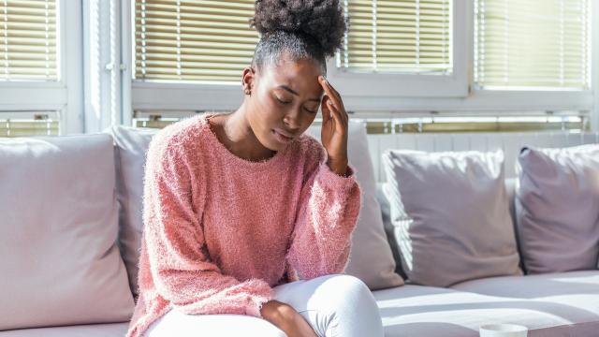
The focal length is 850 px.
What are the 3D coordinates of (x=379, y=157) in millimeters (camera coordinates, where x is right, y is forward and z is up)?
(285, 3021, 38)

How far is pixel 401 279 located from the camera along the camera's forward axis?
2586 mm

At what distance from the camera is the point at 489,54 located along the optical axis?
3441 mm

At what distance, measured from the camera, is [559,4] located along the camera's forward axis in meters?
3.59

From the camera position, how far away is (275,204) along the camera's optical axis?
1.80 m

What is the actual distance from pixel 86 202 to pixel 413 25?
1.63 metres

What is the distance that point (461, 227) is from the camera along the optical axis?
269 centimetres

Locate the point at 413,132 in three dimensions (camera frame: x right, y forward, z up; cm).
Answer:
(44, 329, 14)

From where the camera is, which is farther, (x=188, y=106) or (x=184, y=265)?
(x=188, y=106)

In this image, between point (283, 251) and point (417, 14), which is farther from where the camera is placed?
point (417, 14)

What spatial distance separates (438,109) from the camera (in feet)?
10.9

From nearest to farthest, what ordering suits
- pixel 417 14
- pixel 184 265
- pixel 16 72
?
pixel 184 265
pixel 16 72
pixel 417 14

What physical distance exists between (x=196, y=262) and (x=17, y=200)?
0.62 m

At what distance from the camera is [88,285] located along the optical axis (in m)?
2.06

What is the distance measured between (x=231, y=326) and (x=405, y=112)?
75.0 inches

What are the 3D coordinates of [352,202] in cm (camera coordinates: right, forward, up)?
(11, 176, -7)

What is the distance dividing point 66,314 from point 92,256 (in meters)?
0.15

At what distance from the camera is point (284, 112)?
5.47 ft

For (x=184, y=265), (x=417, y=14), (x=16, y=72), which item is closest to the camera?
(x=184, y=265)

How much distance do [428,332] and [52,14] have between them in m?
1.50

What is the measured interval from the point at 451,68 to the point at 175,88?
1.15 m

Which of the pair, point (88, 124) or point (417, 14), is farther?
point (417, 14)

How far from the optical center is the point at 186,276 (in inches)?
64.1
